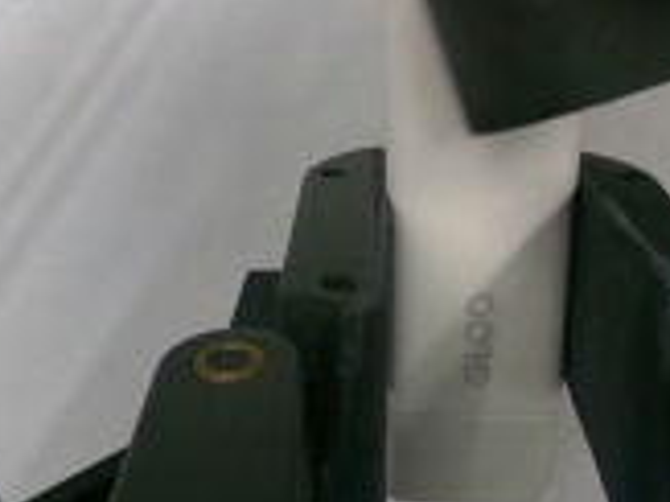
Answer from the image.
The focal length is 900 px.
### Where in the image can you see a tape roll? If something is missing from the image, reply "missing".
missing

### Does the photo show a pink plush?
no

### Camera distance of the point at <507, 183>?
approximately 8.9 cm

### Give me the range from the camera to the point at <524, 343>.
approximately 9.3 cm

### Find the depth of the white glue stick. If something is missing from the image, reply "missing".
approximately 9.0 cm

